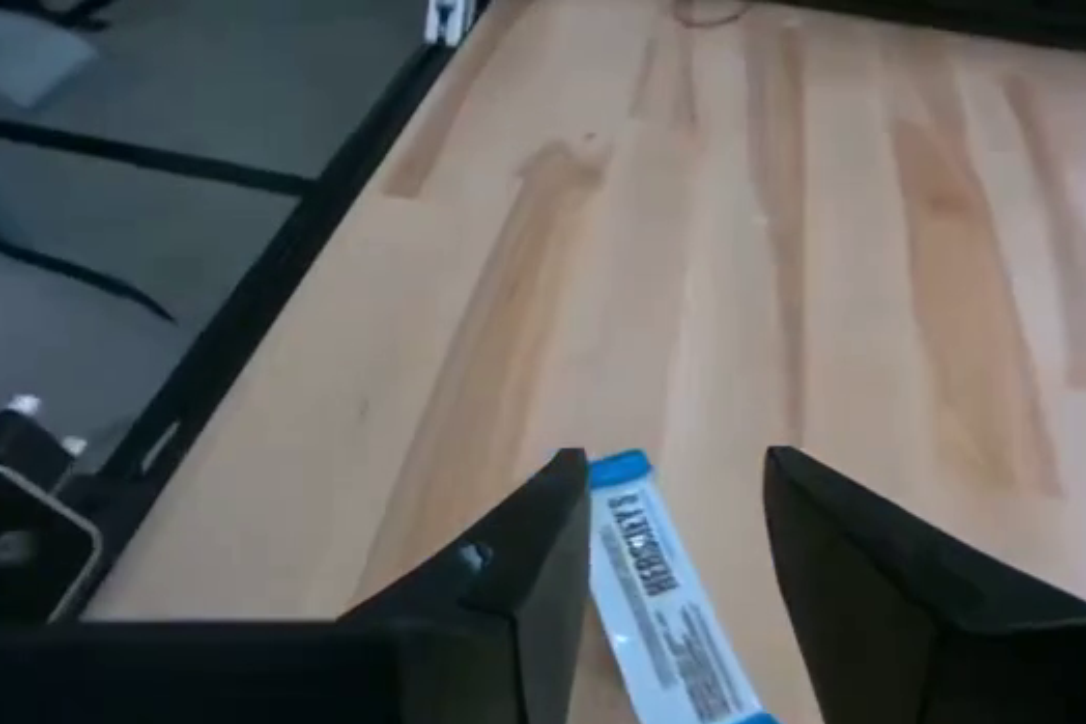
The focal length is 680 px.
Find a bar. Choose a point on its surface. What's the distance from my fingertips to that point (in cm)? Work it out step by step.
Where the fingertips would meet: at (694, 484), depth ~ 10.9 cm
Bar: at (666, 621), depth ~ 17.4 cm
Forward = object depth - fingertip depth = 17.4 - 10.9 = 6.5 cm
Right of the fingertips ~ -0.1 cm
Down from the fingertips ~ 4.6 cm
Straight-line distance = sqrt(forward**2 + right**2 + down**2) = sqrt(6.5**2 + (-0.1)**2 + 4.6**2) = 8.0 cm
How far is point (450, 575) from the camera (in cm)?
6.4
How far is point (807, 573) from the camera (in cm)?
8.8
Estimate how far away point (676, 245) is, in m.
0.276
